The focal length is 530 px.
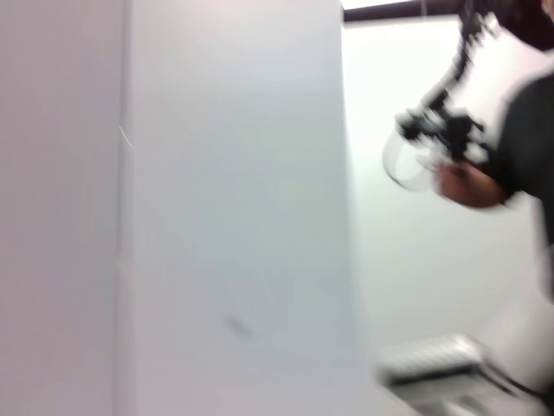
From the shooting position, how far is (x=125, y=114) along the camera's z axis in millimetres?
938

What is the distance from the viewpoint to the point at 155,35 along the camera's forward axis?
0.962 meters

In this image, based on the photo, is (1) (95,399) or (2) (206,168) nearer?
(1) (95,399)

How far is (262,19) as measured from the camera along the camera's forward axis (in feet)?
3.047

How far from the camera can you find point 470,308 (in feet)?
5.833

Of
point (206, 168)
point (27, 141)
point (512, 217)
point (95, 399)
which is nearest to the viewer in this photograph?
point (27, 141)

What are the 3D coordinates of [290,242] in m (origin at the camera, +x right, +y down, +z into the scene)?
(0.032, 0.054, 0.883)

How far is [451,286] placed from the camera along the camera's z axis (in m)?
1.798

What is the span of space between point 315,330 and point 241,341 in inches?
4.87

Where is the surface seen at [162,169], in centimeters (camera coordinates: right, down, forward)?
(-19.4, -7.3, 94.0)

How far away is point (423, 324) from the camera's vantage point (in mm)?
1798

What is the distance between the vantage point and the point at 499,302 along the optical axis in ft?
5.792

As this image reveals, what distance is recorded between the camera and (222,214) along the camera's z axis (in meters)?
0.911

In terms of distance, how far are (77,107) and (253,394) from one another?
1.728 ft

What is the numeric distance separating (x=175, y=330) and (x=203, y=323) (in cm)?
5.1

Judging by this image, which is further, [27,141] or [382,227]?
[382,227]

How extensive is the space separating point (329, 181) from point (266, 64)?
0.769 ft
